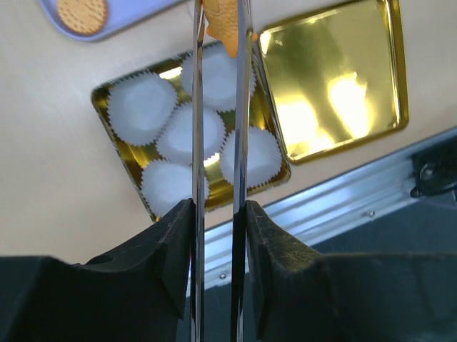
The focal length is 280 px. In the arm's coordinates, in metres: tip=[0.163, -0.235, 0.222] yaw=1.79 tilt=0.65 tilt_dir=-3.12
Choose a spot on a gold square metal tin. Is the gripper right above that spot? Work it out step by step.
Gold square metal tin: at (333, 60)
Going straight down, the gripper lands at: (201, 149)
Gap right in the picture ≈ 0.168 m
Gap up in the picture ≈ 0.104 m
Picture right, in the arm's axes = (cos(yaw), sin(yaw)) = (cos(1.79), sin(1.79)) = (-0.217, 0.976)
Picture up, in the arm's axes = (-sin(yaw), cos(yaw)) = (-0.976, -0.217)
Move = gap right · picture right + gap up · picture up = 0.168 · (-0.217, 0.976) + 0.104 · (-0.976, -0.217) = (-0.138, 0.141) m
Goal = tip + move = (0.163, -0.235) + (-0.138, 0.141) = (0.025, -0.094) m
Distance to move = √((-0.138)² + 0.141²) = 0.197 m
Lined up (within 0.02 m)? 0.197 ≥ 0.02, so no
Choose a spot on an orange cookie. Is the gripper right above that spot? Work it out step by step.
Orange cookie: at (84, 17)
Going straight down, the gripper lands at: (201, 149)
Gap right in the picture ≈ -0.115 m
Gap up in the picture ≈ 0.138 m
Picture right, in the arm's axes = (cos(yaw), sin(yaw)) = (cos(1.79), sin(1.79)) = (-0.217, 0.976)
Picture up, in the arm's axes = (-sin(yaw), cos(yaw)) = (-0.976, -0.217)
Move = gap right · picture right + gap up · picture up = -0.115 · (-0.217, 0.976) + 0.138 · (-0.976, -0.217) = (-0.110, -0.142) m
Goal = tip + move = (0.163, -0.235) + (-0.110, -0.142) = (0.053, -0.377) m
Distance to move = √((-0.110)² + (-0.142)²) = 0.180 m
Lined up (within 0.02 m)? 0.180 ≥ 0.02, so no
